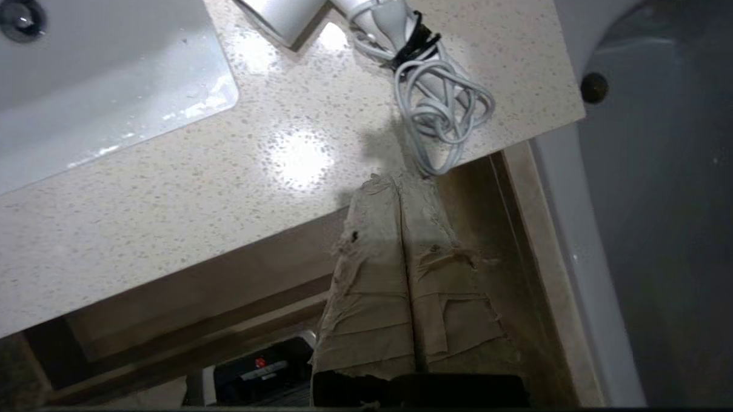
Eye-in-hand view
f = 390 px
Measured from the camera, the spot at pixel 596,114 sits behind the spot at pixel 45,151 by 49.6 cm.
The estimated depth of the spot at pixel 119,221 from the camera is 38.5 cm.
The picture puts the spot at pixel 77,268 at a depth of 38.7 cm.
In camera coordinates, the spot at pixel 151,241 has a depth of 39.0 cm.
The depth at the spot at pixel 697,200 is 99.8 cm.
